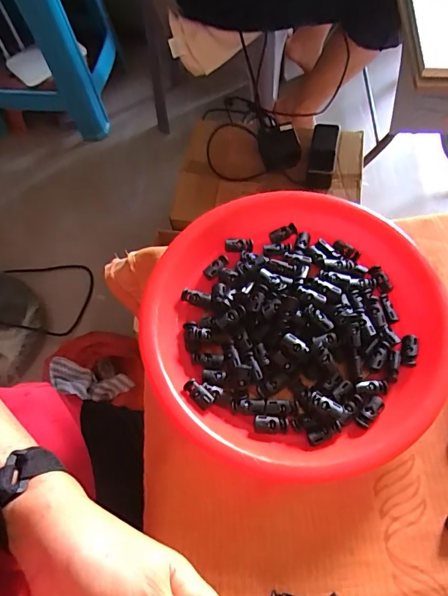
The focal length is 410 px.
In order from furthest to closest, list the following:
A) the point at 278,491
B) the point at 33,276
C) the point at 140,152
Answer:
the point at 140,152 → the point at 33,276 → the point at 278,491

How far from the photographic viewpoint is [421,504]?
31.0 cm

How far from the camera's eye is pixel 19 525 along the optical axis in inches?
9.32

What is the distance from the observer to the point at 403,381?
1.105 ft

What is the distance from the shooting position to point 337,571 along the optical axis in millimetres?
292

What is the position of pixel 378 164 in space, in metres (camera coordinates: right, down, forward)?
(0.411, -0.355, 1.108)

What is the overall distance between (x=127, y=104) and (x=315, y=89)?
600 mm

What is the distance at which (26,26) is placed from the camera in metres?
1.09

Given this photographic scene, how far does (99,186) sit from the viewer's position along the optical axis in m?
1.26

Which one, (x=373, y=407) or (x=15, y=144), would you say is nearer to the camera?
(x=373, y=407)

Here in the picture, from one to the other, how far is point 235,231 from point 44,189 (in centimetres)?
103.6

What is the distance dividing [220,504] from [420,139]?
1.05m

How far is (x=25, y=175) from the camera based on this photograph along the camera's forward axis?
1.22 meters

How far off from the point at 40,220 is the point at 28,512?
1153 mm

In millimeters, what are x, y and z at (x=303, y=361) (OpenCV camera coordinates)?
(66, 53, 334)

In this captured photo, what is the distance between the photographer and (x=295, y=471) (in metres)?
0.29

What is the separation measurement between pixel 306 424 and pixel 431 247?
0.23 m

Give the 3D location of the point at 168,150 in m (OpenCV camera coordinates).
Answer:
(-0.159, -0.419, 1.201)

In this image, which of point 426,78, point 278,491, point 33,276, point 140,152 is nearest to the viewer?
point 278,491

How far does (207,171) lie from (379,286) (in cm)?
62.9

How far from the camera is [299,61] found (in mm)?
1216

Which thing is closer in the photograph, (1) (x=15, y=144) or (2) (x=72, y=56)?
(2) (x=72, y=56)
